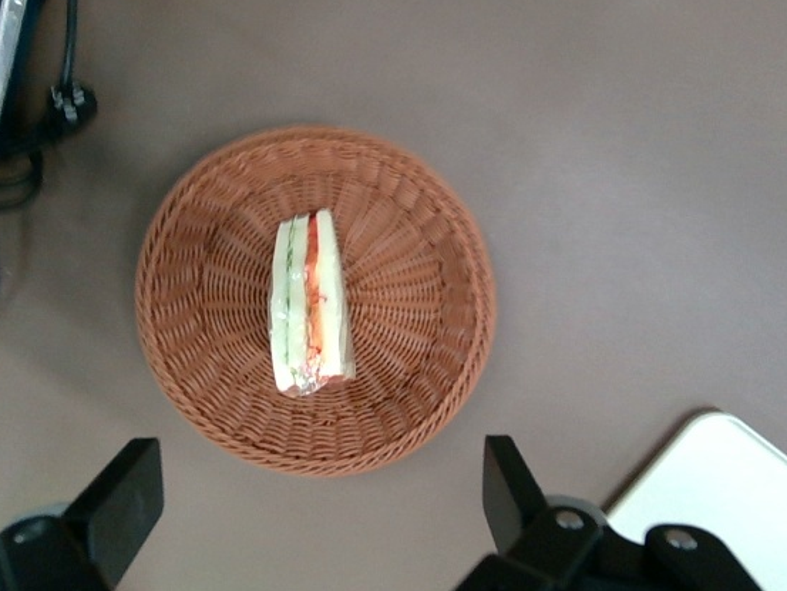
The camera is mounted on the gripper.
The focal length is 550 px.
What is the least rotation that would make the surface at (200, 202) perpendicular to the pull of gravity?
About 61 deg
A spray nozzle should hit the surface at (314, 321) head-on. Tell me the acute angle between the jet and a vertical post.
About 45 deg
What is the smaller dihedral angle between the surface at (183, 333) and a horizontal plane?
About 55 deg
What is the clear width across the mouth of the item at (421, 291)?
About 28 centimetres
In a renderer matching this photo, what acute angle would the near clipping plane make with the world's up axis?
About 78 deg
